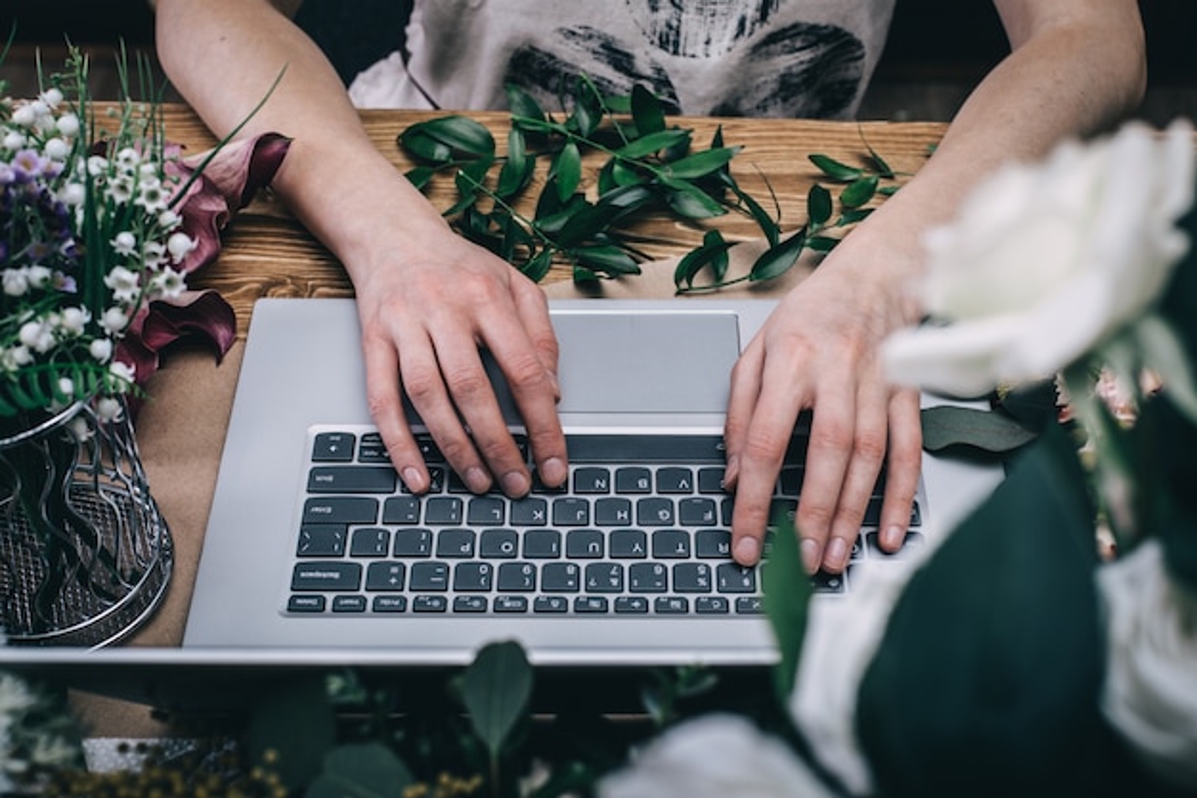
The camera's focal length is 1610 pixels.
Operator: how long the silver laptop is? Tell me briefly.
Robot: Roughly 13.7 inches.
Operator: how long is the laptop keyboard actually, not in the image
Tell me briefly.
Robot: Roughly 10.7 inches.
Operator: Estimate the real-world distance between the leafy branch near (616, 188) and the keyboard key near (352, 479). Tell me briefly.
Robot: Straight line: 8.7 inches.
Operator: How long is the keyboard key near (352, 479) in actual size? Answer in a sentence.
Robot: I make the keyboard key near (352, 479) about 1.6 inches.
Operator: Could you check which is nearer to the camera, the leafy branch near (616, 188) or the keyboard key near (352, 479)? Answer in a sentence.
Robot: The keyboard key is closest.
